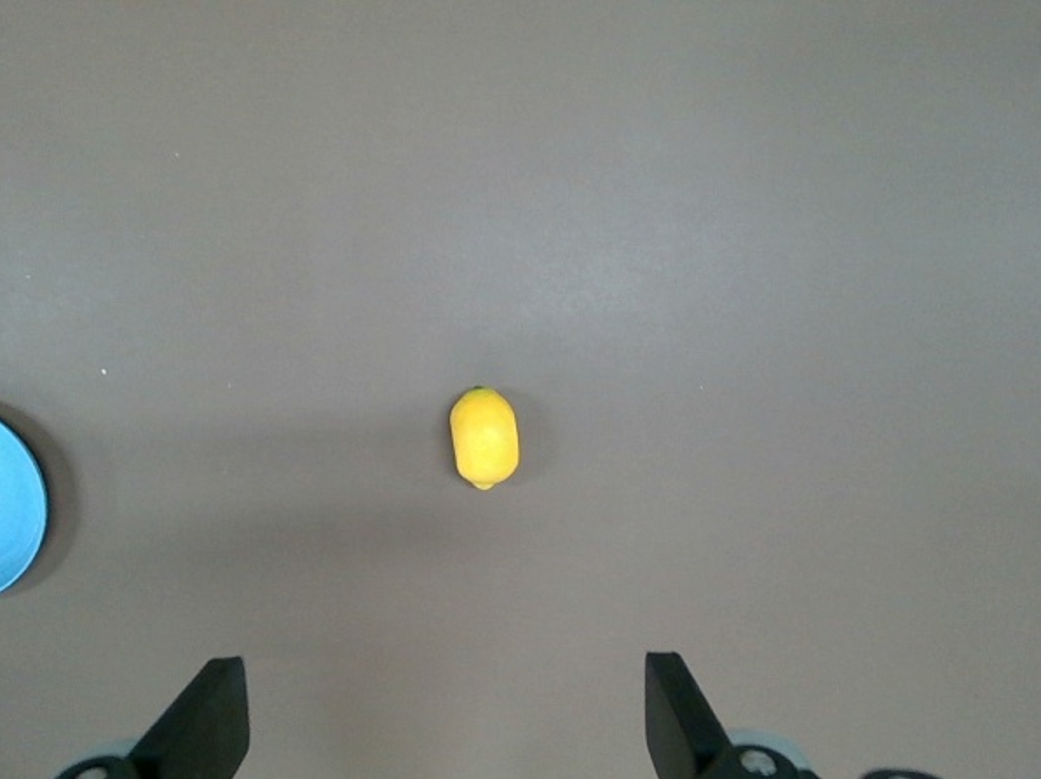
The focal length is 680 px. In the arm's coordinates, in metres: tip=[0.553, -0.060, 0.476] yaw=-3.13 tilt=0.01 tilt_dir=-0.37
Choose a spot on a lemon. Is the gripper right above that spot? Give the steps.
Lemon: at (483, 422)
Spot straight below the gripper: (479, 436)
Error right in the image: about 0.004 m
Error up in the image: about 0.012 m
Image right, in the arm's axes = (cos(yaw), sin(yaw)) = (cos(-3.13), sin(-3.13)) = (-1.000, -0.012)
Image up, in the arm's axes = (-sin(yaw), cos(yaw)) = (0.012, -1.000)
Move = error right * image right + error up * image up = 0.004 * (-1.000, -0.012) + 0.012 * (0.012, -1.000) = (-0.004, -0.012) m
New position = tip + move = (0.553, -0.060) + (-0.004, -0.012) = (0.549, -0.072) m
Distance to move = sqrt((-0.004)^2 + (-0.012)^2) = 0.013 m
Lined up (within 0.02 m)? 0.013 < 0.02, so yes
